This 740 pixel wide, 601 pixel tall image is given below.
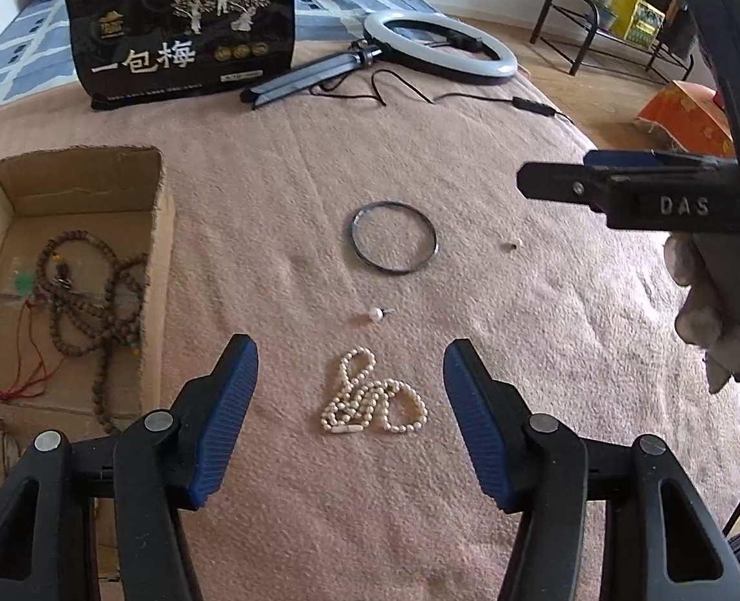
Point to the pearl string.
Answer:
(372, 408)

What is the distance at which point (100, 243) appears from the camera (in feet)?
0.761

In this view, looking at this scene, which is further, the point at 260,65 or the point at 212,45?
the point at 260,65

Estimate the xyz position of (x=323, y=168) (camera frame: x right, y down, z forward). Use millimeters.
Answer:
(-40, -114, 330)

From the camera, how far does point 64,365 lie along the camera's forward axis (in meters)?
0.194

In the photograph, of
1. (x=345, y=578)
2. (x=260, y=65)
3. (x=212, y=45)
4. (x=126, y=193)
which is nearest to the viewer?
(x=345, y=578)

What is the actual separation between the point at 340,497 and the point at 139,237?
0.220 m

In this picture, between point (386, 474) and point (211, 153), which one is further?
point (211, 153)

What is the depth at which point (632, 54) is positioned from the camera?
6.240 feet

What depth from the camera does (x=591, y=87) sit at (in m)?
1.447

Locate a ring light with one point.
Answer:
(439, 48)

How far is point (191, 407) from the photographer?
8.4 centimetres

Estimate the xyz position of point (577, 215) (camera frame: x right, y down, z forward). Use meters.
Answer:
(0.219, -0.082, 0.369)

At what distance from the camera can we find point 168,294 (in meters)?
0.242

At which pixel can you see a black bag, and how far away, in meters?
[182, 32], 0.289 meters

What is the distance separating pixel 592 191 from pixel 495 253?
0.565 feet

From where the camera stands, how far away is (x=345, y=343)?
0.252 m

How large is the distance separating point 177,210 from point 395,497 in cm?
25.4

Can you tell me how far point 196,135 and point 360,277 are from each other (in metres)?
0.211

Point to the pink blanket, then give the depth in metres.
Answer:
[506,353], 0.271 metres

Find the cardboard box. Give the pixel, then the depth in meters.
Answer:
[156,225], 0.194 meters

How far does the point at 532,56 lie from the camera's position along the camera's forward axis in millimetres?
1458
